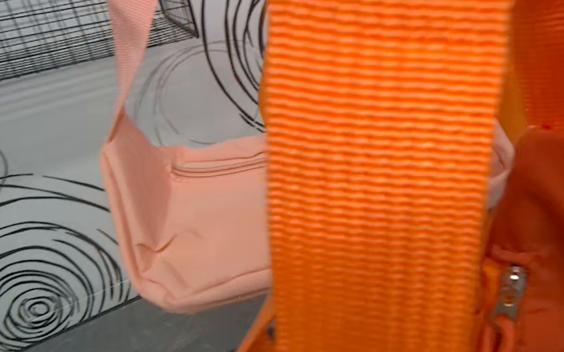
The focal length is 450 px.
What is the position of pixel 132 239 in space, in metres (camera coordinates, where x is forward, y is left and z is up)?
(0.272, 0.078, -0.033)

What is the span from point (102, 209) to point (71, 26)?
216mm

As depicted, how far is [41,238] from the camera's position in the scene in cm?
63.0

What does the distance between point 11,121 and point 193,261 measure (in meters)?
0.400

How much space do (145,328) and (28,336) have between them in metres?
0.166

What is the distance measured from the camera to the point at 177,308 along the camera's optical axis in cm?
26.3

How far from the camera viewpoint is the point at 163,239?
28.7 cm

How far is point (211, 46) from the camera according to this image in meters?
0.622

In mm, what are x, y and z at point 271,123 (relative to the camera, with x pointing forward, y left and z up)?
(64, 1, 7)

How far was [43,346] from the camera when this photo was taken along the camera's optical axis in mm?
613

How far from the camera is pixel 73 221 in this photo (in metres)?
0.638

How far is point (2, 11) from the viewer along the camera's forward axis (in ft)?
1.719

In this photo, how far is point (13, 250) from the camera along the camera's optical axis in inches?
24.55

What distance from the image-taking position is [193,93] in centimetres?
63.7

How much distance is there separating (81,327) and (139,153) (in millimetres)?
409

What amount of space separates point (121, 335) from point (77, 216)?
0.153 m

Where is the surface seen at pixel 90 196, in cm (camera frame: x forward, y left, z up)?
(63.5, 23.1, -2.4)
